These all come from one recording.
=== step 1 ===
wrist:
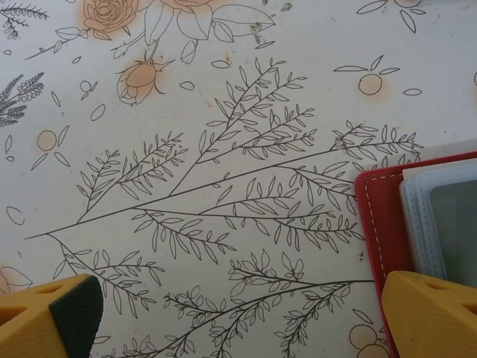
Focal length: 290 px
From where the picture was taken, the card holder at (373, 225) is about 10.0 cm away.
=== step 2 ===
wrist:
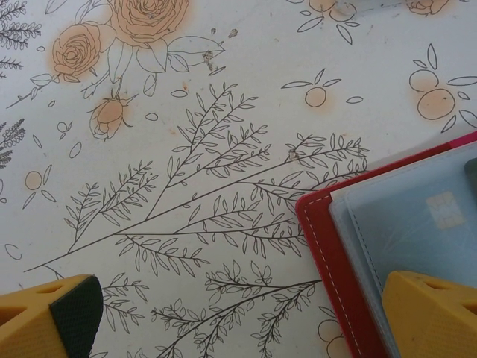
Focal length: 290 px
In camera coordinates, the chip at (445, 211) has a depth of 9.6 cm.
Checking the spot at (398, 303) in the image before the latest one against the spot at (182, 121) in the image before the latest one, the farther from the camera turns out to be the spot at (182, 121) in the image before the latest one.
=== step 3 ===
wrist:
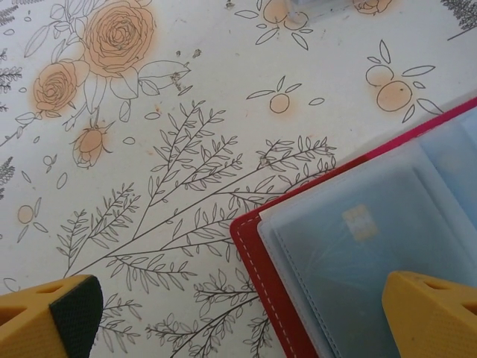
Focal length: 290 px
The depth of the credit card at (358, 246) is 10.1 cm.
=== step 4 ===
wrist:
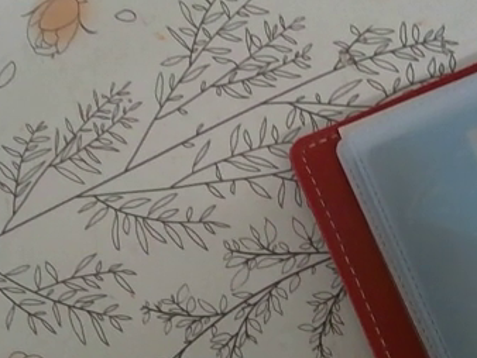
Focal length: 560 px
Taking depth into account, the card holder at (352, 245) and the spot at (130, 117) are 6.9 cm apart.
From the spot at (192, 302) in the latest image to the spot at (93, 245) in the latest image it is 3.2 cm.
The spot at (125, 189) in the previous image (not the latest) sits 13.3 cm from the camera.
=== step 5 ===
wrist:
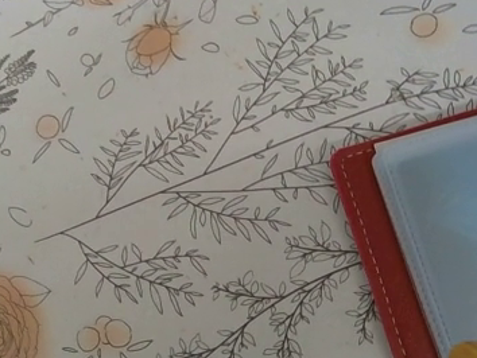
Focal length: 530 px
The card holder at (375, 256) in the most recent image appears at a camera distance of 16.6 cm.
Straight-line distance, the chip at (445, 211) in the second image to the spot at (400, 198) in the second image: 1.4 cm.
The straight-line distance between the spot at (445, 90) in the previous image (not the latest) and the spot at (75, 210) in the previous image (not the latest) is 10.3 cm.
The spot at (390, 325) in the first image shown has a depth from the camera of 9.0 cm.
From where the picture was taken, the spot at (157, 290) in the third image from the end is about 12.3 cm away.
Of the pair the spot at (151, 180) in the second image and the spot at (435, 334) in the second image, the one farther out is the spot at (151, 180) in the second image.
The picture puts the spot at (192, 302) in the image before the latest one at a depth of 14.6 cm.
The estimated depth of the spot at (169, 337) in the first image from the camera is 10.7 cm.
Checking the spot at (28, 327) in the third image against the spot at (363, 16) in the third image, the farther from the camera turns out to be the spot at (363, 16) in the third image.
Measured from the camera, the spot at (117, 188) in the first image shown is 11.7 cm away.
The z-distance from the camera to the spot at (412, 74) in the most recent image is 17.7 cm.
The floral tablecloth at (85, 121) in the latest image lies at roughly 18.6 cm from the camera.
